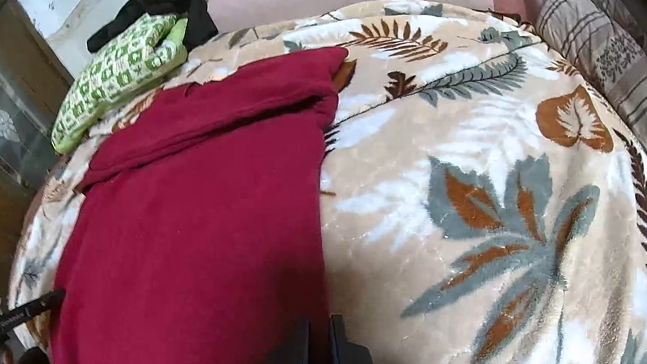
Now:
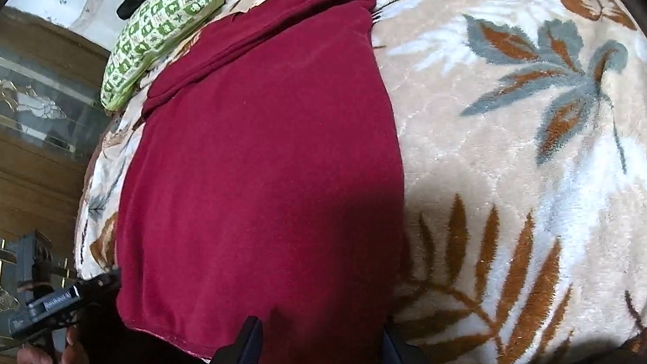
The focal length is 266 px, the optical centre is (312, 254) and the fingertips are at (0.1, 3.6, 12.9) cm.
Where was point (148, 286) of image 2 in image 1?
out of view
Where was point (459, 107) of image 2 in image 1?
[401, 304]
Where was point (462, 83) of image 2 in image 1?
[410, 268]
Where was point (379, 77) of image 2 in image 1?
[321, 246]
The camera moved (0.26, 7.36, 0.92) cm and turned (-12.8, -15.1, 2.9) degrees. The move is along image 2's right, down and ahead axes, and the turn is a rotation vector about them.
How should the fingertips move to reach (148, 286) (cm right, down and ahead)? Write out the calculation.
Same point in image 1: out of view, so can't triangulate
Depth by eye ≈ 20.5 cm
Right of the camera ≈ -14.8 cm
Down from the camera ≈ 2.9 cm
Offset = (right, down, depth) − fingertips = (-14.8, 2.9, 20.5) − (0.1, 3.6, 12.9) = (-14.9, -0.7, 7.6) cm
Is that point where the fingertips would close? no
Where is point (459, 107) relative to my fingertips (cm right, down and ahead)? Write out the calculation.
Same point in image 1: (401, 304)
Lens distortion: too large to triangulate
Depth by eye ≈ 11.0 cm
Right of the camera ≈ 7.9 cm
Down from the camera ≈ -7.9 cm
Offset = (right, down, depth) − fingertips = (7.9, -7.9, 11.0) − (0.1, 3.6, 12.9) = (7.8, -11.5, -1.9) cm
Is that point where the fingertips would close? no
